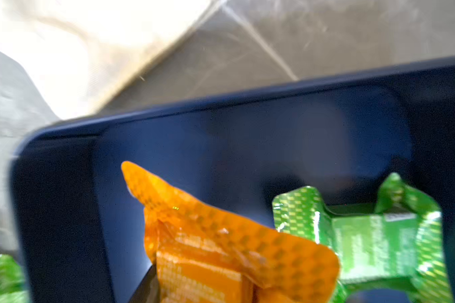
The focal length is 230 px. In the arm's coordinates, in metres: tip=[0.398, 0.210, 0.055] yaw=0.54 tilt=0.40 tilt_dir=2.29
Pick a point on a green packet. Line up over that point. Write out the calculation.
Green packet: pixel (384, 238)
Going straight down, the gripper lands at: (200, 276)
Gap right in the image ≈ 0.092 m
Gap up in the image ≈ 0.007 m
Image right, in the arm's axes = (cos(yaw), sin(yaw)) = (cos(0.54), sin(0.54)) = (0.858, 0.514)
Image up, in the arm's axes = (-sin(yaw), cos(yaw)) = (-0.514, 0.858)
Move = gap right × image right + gap up × image up = 0.092 × (0.858, 0.514) + 0.007 × (-0.514, 0.858) = (0.075, 0.053) m
New position = tip + move = (0.398, 0.210) + (0.075, 0.053) = (0.473, 0.263) m
Distance to move = √(0.075² + 0.053²) = 0.092 m
Lined up already (within 0.02 m)? 0.092 ≥ 0.02, so no
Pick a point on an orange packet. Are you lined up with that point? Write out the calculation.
Orange packet: pixel (232, 266)
Going straight down, the gripper lands at: (200, 276)
Gap right in the image ≈ 0.011 m
Gap up in the image ≈ 0.022 m
Image right, in the arm's axes = (cos(yaw), sin(yaw)) = (cos(0.54), sin(0.54)) = (0.858, 0.514)
Image up, in the arm's axes = (-sin(yaw), cos(yaw)) = (-0.514, 0.858)
Move = gap right × image right + gap up × image up = 0.011 × (0.858, 0.514) + 0.022 × (-0.514, 0.858) = (-0.002, 0.025) m
New position = tip + move = (0.398, 0.210) + (-0.002, 0.025) = (0.396, 0.235) m
Distance to move = √((-0.002)² + 0.025²) = 0.025 m
Lined up (within 0.02 m)? 0.025 ≥ 0.02, so no
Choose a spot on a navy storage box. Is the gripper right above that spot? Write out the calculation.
Navy storage box: pixel (424, 119)
Going straight down, the gripper lands at: (200, 276)
Gap right in the image ≈ 0.112 m
Gap up in the image ≈ 0.063 m
Image right, in the arm's axes = (cos(yaw), sin(yaw)) = (cos(0.54), sin(0.54)) = (0.858, 0.514)
Image up, in the arm's axes = (-sin(yaw), cos(yaw)) = (-0.514, 0.858)
Move = gap right × image right + gap up × image up = 0.112 × (0.858, 0.514) + 0.063 × (-0.514, 0.858) = (0.064, 0.112) m
New position = tip + move = (0.398, 0.210) + (0.064, 0.112) = (0.462, 0.322) m
Distance to move = √(0.064² + 0.112²) = 0.129 m
Lined up (within 0.02 m)? 0.129 ≥ 0.02, so no
